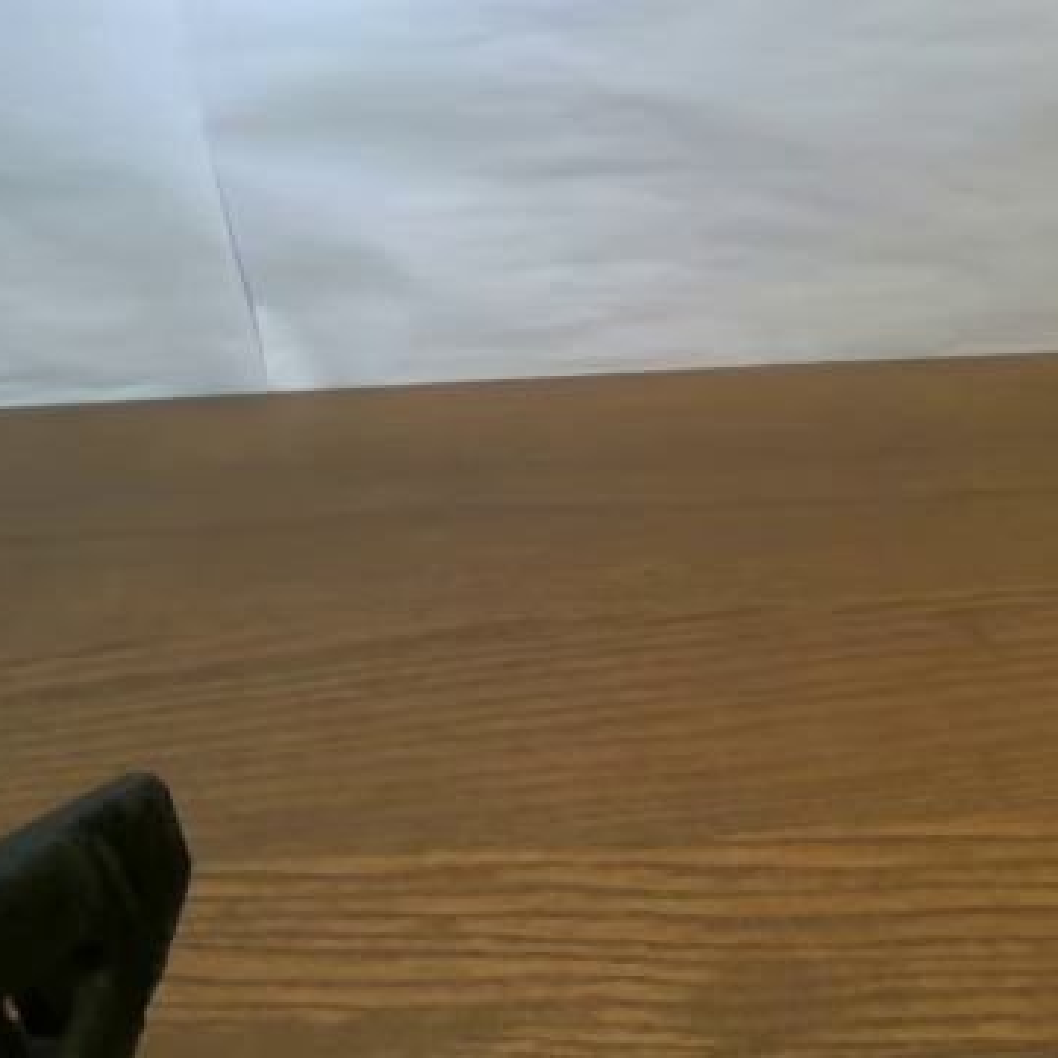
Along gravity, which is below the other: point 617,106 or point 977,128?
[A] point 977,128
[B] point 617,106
A
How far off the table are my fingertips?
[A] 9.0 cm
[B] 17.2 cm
B
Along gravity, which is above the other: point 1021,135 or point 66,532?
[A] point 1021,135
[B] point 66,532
A
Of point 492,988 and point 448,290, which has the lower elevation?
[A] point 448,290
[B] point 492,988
B
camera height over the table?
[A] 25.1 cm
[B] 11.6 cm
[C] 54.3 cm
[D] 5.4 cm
A
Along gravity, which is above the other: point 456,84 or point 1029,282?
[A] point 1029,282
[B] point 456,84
B
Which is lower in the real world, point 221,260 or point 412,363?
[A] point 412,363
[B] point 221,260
A
